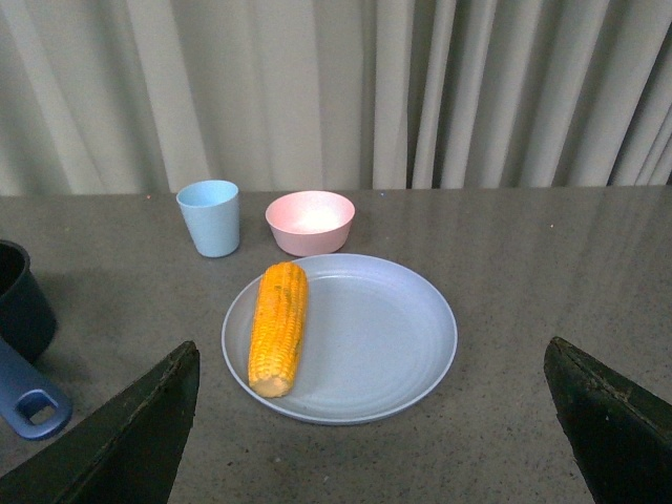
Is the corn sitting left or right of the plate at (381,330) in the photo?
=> left
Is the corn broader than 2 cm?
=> Yes
